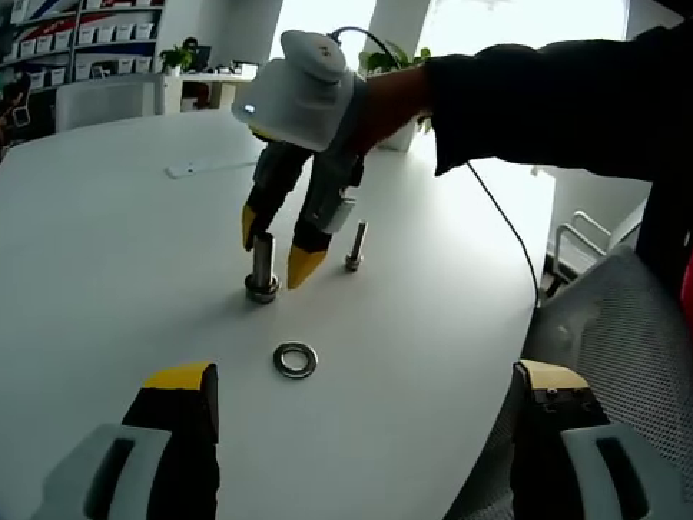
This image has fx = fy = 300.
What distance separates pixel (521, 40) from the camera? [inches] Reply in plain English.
Pixel (521, 40) appears at a camera distance of 67.0 in.
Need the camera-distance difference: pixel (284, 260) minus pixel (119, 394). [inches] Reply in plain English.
The camera's distance to pixel (284, 260) is greater than its distance to pixel (119, 394) by 7.4 in.
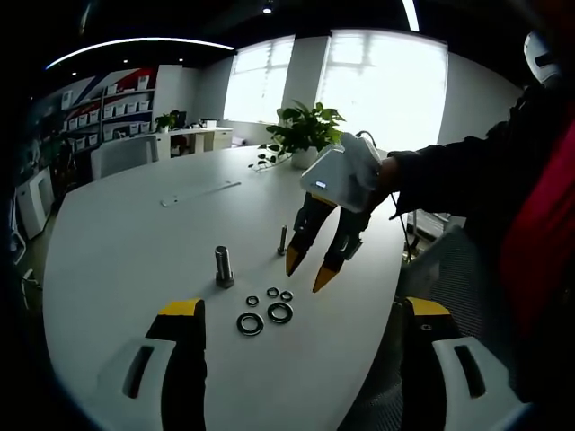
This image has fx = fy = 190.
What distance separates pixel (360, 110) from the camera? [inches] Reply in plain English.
Pixel (360, 110) appears at a camera distance of 86.8 in.
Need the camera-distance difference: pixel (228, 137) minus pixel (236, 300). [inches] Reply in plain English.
The camera's distance to pixel (228, 137) is greater than its distance to pixel (236, 300) by 106.2 in.
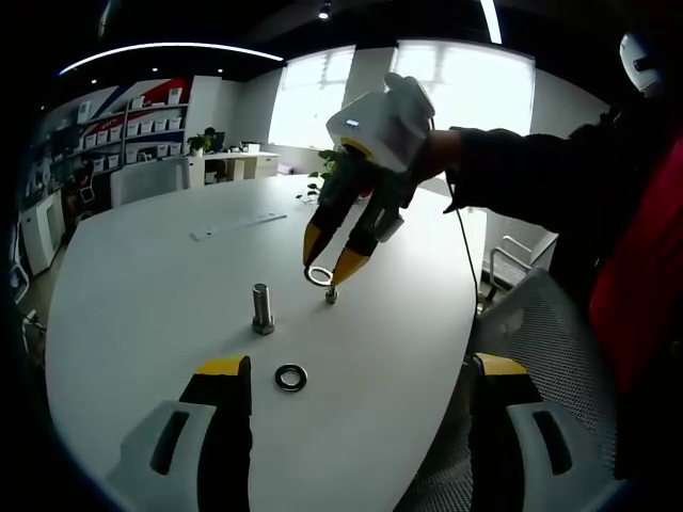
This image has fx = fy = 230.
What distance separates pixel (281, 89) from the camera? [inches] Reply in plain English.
Pixel (281, 89) appears at a camera distance of 124.9 in.
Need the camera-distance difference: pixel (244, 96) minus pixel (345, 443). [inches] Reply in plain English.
The camera's distance to pixel (244, 96) is greater than its distance to pixel (345, 443) by 136.1 in.
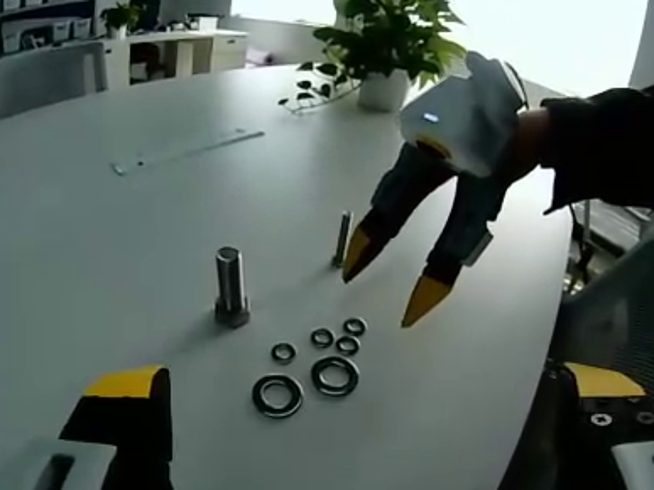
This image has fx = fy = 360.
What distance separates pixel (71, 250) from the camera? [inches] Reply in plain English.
Pixel (71, 250) appears at a camera distance of 12.7 in.
